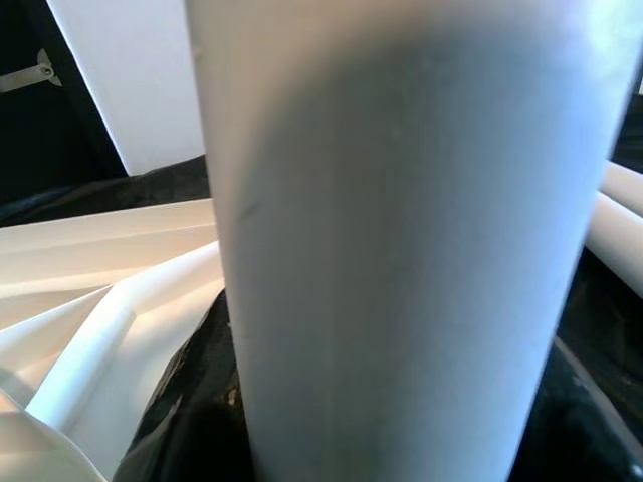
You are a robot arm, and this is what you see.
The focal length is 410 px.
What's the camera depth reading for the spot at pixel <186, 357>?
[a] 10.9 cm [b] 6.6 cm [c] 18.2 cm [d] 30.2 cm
b
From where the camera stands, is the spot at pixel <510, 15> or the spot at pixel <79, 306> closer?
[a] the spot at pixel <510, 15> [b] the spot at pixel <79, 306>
a
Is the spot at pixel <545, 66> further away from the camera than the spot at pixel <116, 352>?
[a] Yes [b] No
b
